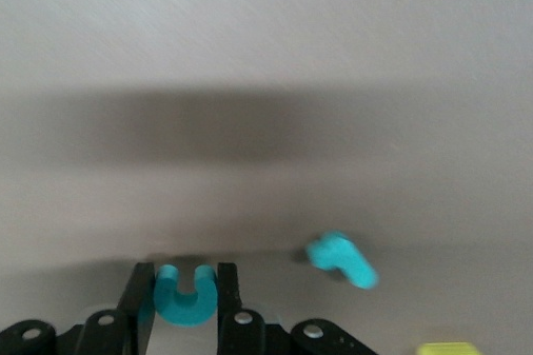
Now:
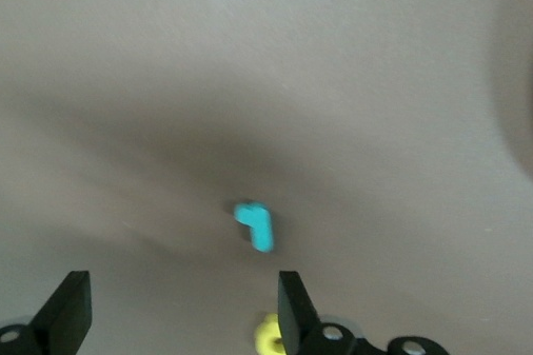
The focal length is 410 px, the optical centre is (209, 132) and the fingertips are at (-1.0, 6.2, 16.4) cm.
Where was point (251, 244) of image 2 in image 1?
[351, 284]
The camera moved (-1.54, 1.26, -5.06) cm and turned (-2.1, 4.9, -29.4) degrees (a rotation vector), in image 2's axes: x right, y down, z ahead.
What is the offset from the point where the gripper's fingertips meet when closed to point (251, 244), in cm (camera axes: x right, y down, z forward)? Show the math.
In image 1: (351, 284)
Lens distortion: small
With the camera's turn undone = (351, 284) rotated by (2.1, -4.9, 29.4) degrees = (227, 305)
Parallax in y = 305 - 244 = 61 px
Pixels from centre = 305 - 132 = 173 px
Depth = (focal length * move down - pixels from centre * move ahead) / parallax = (410 * 1.26 - 173 * (-5.06)) / 61 = (516.6 - (-875.38)) / 61 = 1391.98 / 61 = 22.8 cm
Right of the camera = (x - centre x) * depth / focal length = (251 - 209) * 22.8 / 410 = 2.3 cm
Down from the camera = (y - centre y) * depth / focal length = (244 - 132) * 22.8 / 410 = 6.2 cm
Offset = (right, down, depth) - fingertips = (2.3, 6.2, 22.8) - (-1.0, 6.2, 16.4) = (3.3, 0.0, 6.4) cm
If I closed now, would that point be between the fingertips? no
